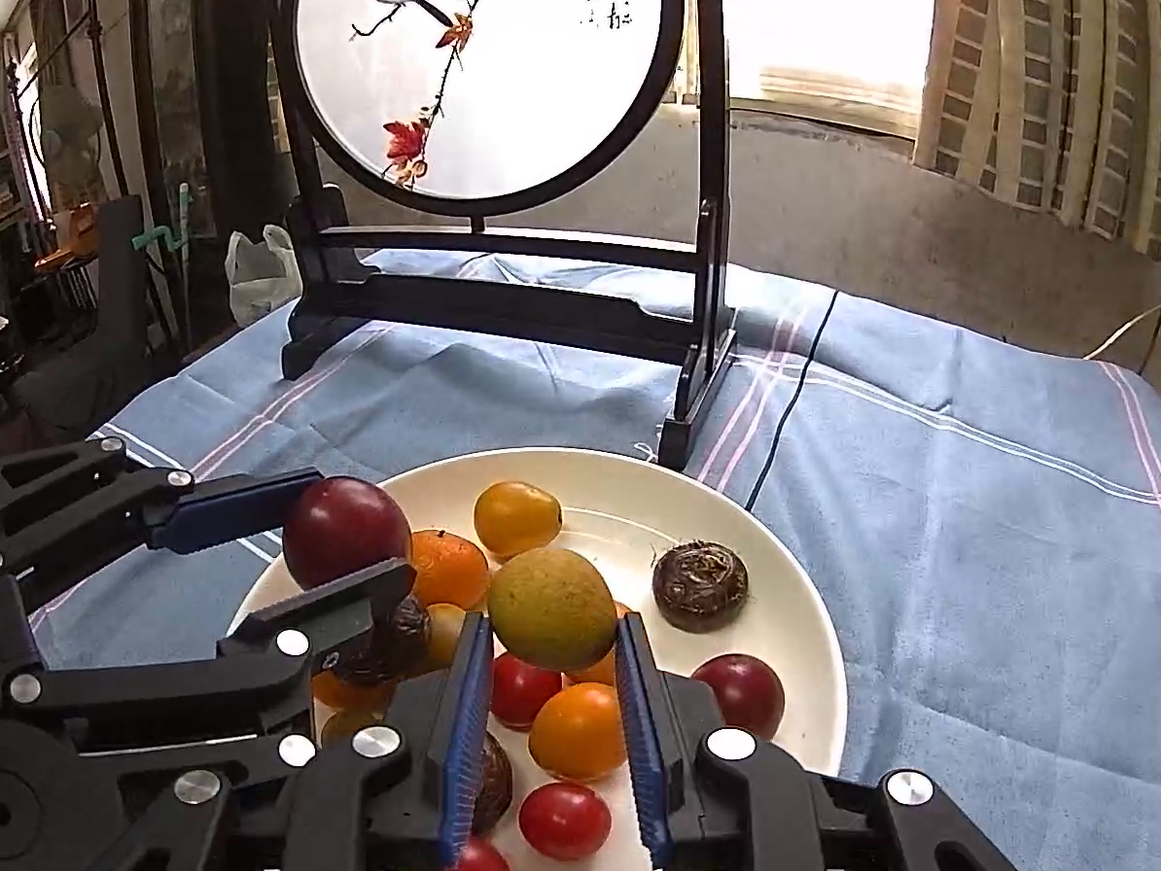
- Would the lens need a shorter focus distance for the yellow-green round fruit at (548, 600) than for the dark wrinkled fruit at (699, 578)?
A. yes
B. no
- A.
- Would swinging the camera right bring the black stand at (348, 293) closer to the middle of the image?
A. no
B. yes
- A.
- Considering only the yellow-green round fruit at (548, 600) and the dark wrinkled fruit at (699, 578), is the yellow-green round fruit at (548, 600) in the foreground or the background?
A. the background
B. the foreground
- B.
